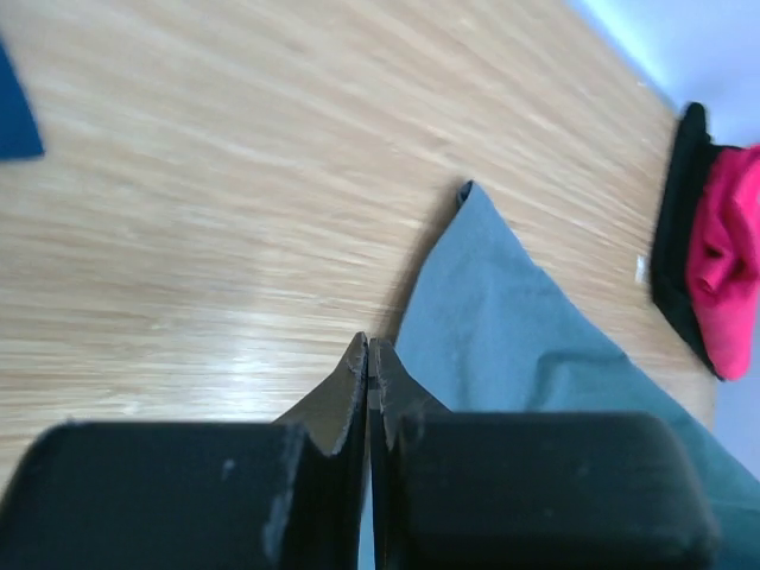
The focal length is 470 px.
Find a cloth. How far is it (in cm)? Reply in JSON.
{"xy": [724, 249], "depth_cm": 46.6}
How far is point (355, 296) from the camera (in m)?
0.250
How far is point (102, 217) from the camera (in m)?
0.174
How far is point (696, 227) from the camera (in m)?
0.496
